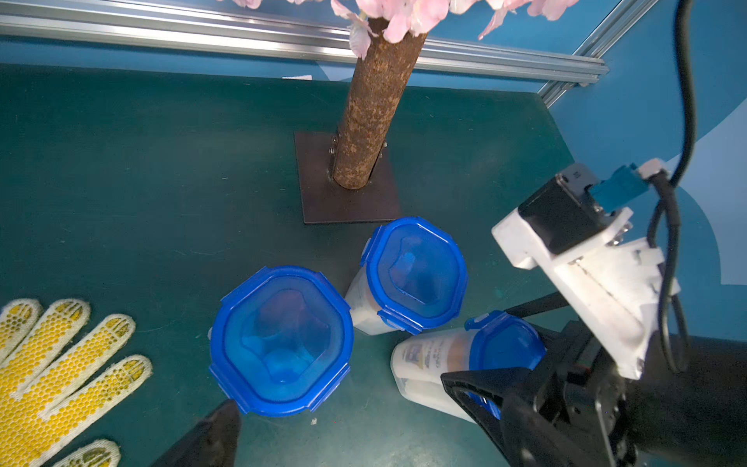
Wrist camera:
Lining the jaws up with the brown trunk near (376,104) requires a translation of 0.8 cm to the right and 9.4 cm up.
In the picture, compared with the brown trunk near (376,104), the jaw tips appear lower.
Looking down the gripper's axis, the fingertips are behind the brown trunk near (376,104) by 22.0 cm.
